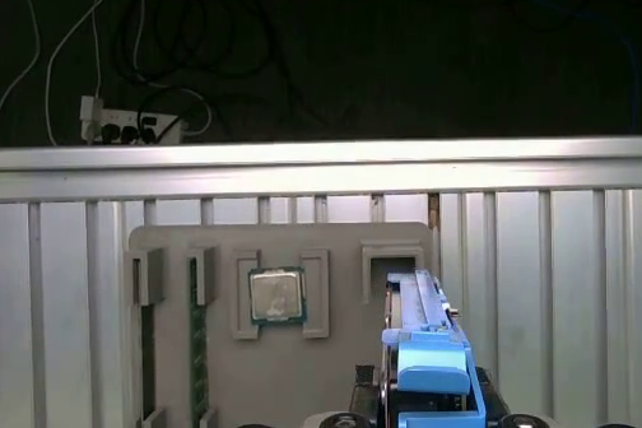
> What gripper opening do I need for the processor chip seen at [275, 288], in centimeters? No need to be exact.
approximately 3 cm
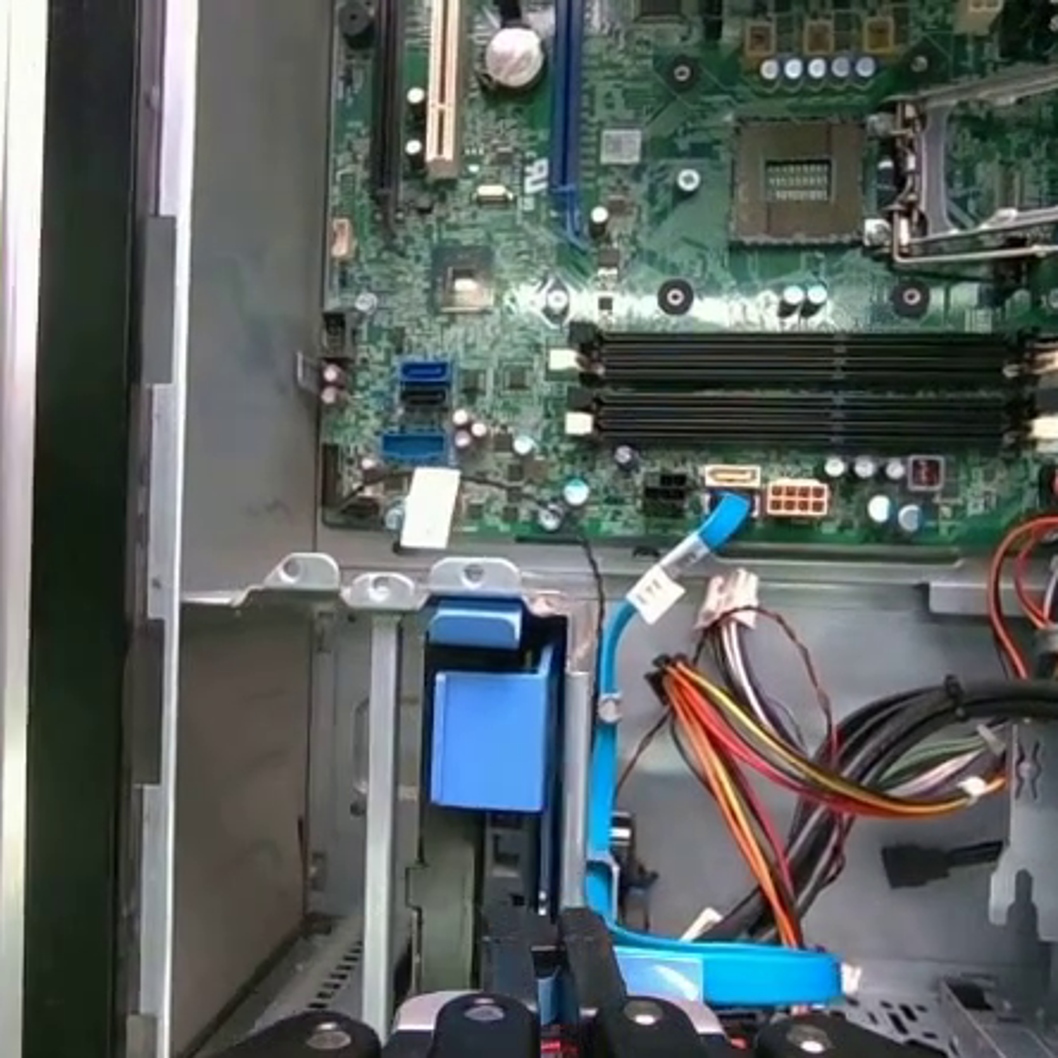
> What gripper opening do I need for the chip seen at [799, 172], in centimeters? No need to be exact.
approximately 4 cm
